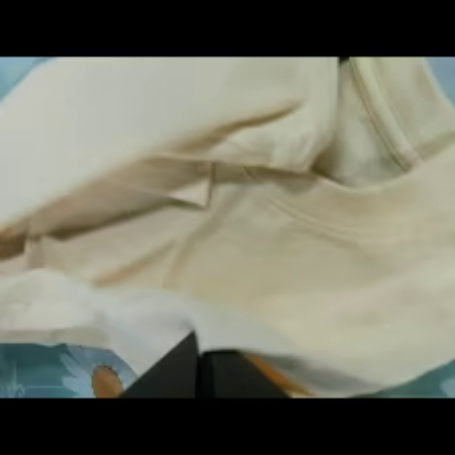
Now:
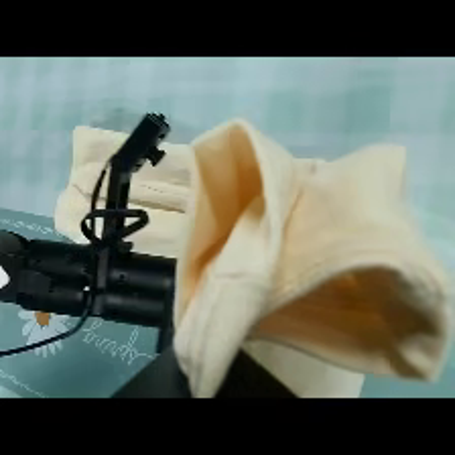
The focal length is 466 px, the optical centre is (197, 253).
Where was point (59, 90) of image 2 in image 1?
out of view
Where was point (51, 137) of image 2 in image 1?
out of view
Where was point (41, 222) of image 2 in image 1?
out of view
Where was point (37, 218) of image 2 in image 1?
out of view
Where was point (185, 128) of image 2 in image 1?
out of view
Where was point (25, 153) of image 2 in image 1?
out of view
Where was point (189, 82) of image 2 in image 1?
out of view
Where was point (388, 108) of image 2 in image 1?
out of view
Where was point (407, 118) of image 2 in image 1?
out of view
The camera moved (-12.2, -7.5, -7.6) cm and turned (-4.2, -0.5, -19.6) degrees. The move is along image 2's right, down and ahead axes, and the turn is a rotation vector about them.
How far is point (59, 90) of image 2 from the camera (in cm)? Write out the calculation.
Match in image 1: out of view, so can't triangulate
Depth by eye ≈ 62.8 cm
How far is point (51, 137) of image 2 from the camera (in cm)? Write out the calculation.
Match in image 1: out of view, so can't triangulate
Depth by eye ≈ 63.9 cm
